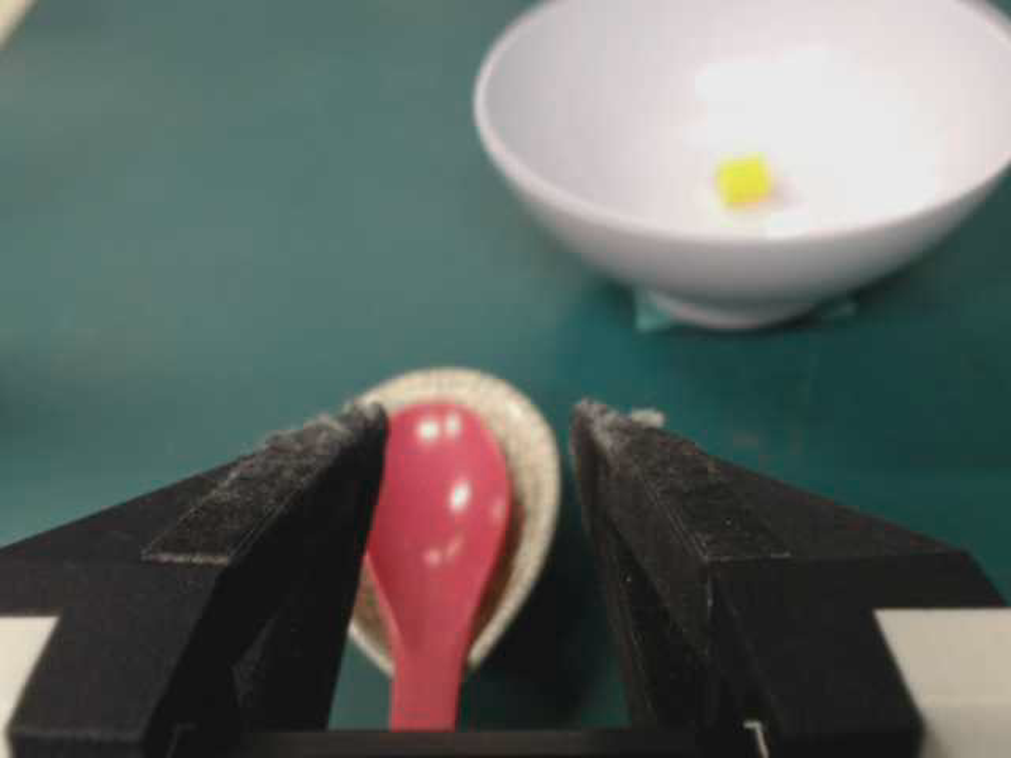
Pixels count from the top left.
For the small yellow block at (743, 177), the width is 16 millimetres.
